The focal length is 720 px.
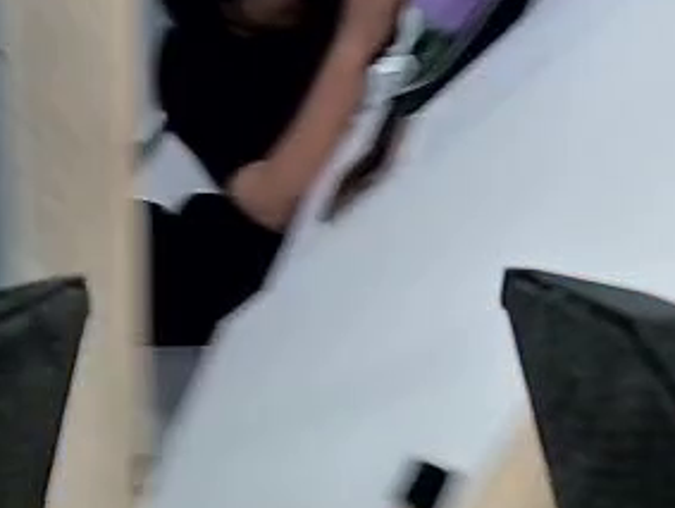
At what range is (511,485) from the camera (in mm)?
248

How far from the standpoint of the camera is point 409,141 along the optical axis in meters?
0.653

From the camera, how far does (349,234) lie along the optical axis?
2.166ft

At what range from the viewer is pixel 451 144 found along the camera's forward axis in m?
0.550

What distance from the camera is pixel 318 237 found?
763 millimetres

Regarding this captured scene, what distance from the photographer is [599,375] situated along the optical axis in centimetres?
7.7

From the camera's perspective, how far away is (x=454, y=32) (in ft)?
2.276

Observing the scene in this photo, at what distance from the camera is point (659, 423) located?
0.067 metres

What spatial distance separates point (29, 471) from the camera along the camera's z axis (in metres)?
0.078
